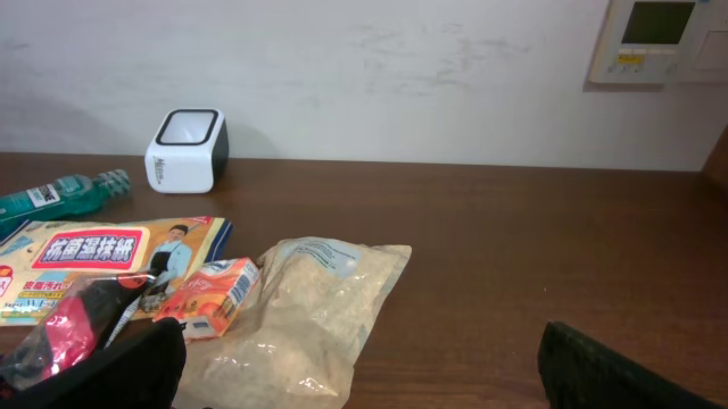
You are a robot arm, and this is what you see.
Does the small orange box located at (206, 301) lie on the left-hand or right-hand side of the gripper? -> Horizontally, the small orange box located at (206, 301) is offset from the gripper to the left.
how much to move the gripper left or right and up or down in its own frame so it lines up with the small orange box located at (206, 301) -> To line the gripper up with the small orange box located at (206, 301) in its own frame, it should move 11.7cm to the left and 11.1cm down.
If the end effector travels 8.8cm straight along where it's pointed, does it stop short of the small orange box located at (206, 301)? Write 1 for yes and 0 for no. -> 1
